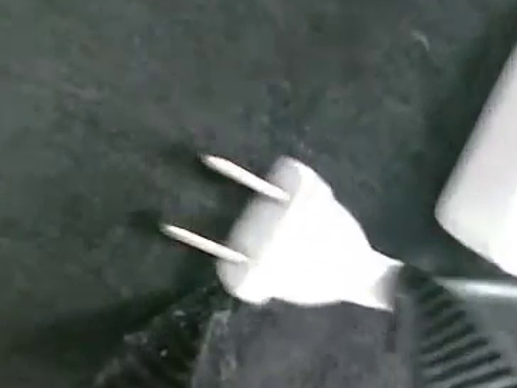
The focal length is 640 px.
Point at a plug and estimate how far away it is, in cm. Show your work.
Pixel: (307, 252)
Edges: (235, 297), (332, 195)
Span in pixels = sqrt((332 - 235)**2 + (297 - 195)**2) = 141 px
True span ~ 2.4 cm
Depth = focal length * true span / span in pixels = 640 * 2.4 / 141 = 10.9 cm
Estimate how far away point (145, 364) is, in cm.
9.9
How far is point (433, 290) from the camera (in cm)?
11.5
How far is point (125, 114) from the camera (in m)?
0.10
